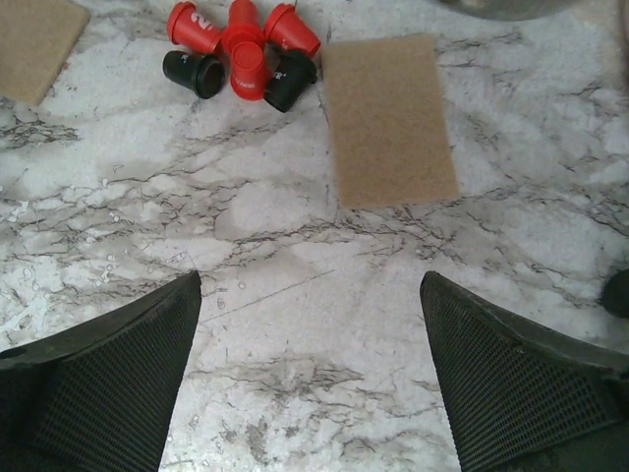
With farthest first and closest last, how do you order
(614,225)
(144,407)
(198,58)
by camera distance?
(614,225) > (198,58) > (144,407)

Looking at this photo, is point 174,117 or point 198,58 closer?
point 198,58

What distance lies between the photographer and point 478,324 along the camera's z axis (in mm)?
98

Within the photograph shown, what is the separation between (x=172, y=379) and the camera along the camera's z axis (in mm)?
120

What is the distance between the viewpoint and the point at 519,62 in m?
0.346

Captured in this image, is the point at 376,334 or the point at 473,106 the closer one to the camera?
the point at 376,334

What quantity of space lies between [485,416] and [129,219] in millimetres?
301

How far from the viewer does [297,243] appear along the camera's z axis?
31.6 centimetres

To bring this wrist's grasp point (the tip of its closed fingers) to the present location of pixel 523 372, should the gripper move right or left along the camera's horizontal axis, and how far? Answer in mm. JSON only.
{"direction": "right", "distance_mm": 47}

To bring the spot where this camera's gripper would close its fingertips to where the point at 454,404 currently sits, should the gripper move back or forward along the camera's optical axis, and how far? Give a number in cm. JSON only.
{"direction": "back", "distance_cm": 3.5}

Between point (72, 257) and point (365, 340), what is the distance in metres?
0.245

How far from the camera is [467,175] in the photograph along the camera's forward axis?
329 mm

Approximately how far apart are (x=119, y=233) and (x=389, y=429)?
26.6 centimetres

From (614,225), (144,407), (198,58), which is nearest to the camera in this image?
(144,407)

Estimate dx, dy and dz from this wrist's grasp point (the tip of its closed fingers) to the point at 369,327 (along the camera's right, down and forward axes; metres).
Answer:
(0.047, 0.053, 0.158)

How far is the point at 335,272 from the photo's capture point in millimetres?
313

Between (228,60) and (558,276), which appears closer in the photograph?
(558,276)

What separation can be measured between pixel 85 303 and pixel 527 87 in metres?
0.419

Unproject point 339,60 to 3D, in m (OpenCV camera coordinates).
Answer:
(0.020, -0.155, 0.334)

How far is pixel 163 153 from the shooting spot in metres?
0.325

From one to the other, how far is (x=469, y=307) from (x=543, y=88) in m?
0.325

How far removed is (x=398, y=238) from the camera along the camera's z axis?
1.046ft

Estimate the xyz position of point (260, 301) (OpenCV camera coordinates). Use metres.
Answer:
(-0.044, 0.050, 0.308)

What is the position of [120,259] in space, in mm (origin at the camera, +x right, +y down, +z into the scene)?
(-159, 17, 311)

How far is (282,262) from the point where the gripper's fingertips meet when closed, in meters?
0.166

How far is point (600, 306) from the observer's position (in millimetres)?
314

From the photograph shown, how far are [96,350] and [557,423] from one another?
0.088 metres
